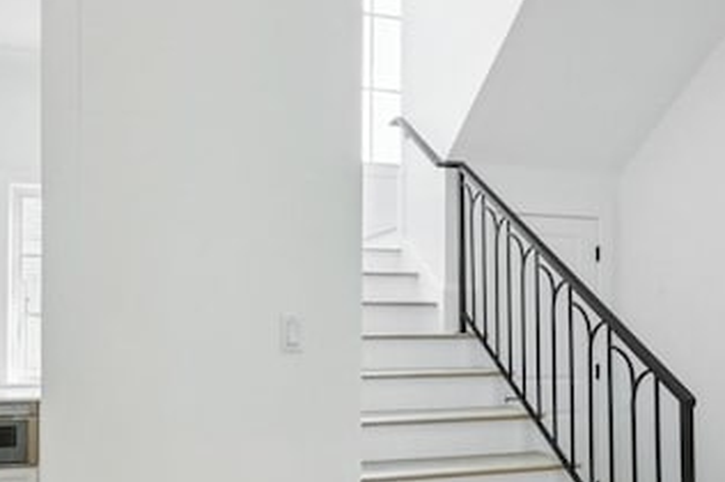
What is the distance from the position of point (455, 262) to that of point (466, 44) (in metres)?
1.14

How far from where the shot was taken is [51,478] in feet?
5.23

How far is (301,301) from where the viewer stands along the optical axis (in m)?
1.89

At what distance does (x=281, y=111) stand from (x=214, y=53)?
0.23 meters

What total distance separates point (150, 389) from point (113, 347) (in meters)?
0.14

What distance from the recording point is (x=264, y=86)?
192 cm

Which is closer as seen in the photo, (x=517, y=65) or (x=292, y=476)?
(x=292, y=476)

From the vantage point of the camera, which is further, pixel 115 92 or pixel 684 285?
pixel 684 285

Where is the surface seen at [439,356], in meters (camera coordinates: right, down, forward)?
(0.39, 0.61, 3.54)

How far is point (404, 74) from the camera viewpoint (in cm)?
444

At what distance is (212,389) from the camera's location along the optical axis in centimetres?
177

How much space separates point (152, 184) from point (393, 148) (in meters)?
3.43

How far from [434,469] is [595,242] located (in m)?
1.88

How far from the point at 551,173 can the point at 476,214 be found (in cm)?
49

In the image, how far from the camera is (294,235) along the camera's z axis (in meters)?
1.90

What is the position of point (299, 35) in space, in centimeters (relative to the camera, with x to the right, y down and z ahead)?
(-18, -56, 196)

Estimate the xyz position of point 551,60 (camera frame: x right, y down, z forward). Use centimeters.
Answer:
(90, -85, 356)

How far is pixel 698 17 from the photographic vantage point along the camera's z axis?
3518 mm

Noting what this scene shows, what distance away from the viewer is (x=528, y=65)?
3.55 meters

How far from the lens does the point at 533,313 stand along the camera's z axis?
387cm

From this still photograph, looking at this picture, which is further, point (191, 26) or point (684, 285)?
point (684, 285)
